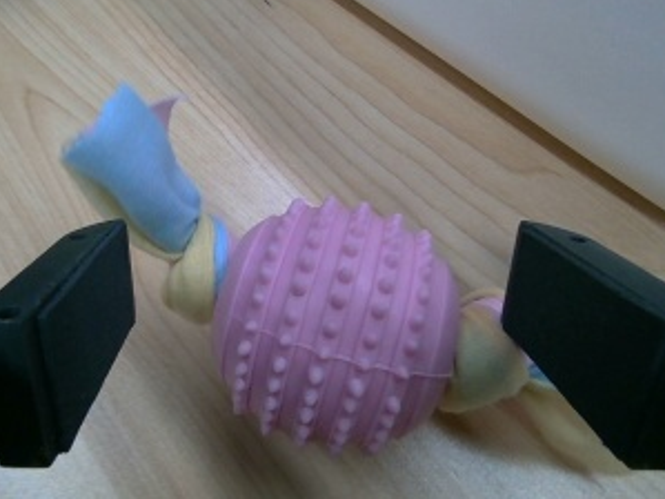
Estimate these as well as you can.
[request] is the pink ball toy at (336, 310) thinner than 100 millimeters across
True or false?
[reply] True.
